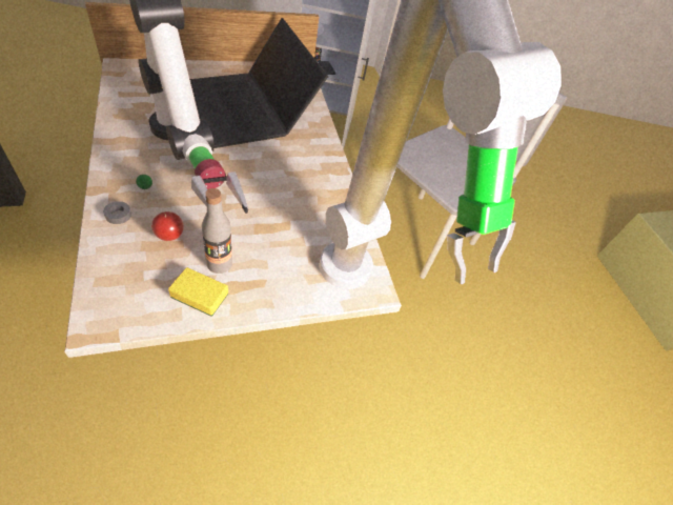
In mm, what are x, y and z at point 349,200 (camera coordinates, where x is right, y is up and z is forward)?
(27, 106, 901)

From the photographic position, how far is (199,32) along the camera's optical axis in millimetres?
1517

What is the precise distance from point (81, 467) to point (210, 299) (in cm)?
90.6

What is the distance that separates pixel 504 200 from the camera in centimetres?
61.3

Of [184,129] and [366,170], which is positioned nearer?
[366,170]

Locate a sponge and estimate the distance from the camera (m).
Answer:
[199, 291], 0.970 m

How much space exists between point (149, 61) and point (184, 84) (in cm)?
13.0

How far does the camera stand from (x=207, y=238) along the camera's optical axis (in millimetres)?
954

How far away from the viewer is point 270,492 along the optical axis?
144.9cm

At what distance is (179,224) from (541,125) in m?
1.402

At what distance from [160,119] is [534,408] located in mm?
1701

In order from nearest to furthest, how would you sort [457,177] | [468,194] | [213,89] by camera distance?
[468,194], [213,89], [457,177]

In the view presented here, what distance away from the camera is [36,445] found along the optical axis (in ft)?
4.718

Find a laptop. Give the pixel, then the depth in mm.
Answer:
[261, 93], 1504 mm

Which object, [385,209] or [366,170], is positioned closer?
[366,170]

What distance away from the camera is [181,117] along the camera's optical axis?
112.2 centimetres

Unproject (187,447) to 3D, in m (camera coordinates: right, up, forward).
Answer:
(-0.495, -0.648, 1.497)

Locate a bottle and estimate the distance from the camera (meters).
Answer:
[217,235], 0.942 meters

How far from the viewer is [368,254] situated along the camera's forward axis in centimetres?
110.7

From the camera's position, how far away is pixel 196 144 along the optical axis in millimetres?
1121
